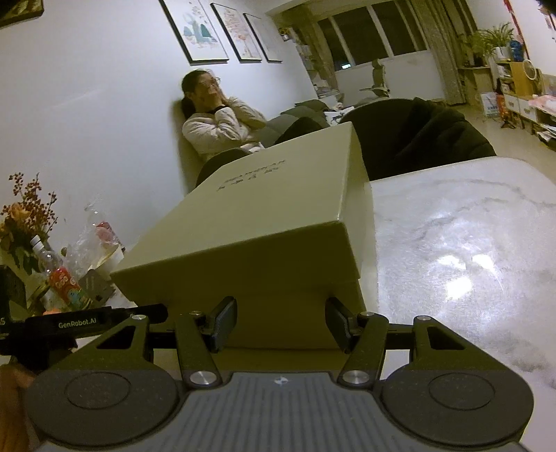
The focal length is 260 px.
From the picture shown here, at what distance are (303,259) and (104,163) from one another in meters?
1.016

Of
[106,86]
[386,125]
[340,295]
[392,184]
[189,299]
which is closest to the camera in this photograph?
[340,295]

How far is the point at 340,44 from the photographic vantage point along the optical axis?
344.6 centimetres

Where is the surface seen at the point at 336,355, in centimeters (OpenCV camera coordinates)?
(4.0, 8.2, 17.4)

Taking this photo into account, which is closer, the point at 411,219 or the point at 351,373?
the point at 351,373

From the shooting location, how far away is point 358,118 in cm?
69.8

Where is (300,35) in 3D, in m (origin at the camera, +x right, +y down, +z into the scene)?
(0.311, -3.369, 3.260)

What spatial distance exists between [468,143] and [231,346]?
2.293 ft

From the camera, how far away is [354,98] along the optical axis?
379.9 cm

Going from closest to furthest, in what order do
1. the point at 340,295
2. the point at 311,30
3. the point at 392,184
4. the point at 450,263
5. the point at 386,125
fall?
1. the point at 340,295
2. the point at 450,263
3. the point at 392,184
4. the point at 386,125
5. the point at 311,30

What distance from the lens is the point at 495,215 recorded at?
227 mm

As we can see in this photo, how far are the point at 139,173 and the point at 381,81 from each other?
12.962ft

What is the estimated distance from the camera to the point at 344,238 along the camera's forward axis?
125mm

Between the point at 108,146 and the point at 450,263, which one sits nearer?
the point at 450,263

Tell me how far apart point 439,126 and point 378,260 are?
1.803 feet

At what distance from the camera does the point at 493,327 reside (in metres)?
0.142

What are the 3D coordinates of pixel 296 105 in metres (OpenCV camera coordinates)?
(0.180, -1.540, 2.661)

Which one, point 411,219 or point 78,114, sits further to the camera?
point 78,114

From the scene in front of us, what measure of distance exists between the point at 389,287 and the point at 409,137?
0.602 m

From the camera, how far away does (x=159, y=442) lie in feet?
0.117

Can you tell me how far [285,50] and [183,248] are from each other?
3.713m

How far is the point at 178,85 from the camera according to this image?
1.179 m

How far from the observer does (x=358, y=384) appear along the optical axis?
5.5cm
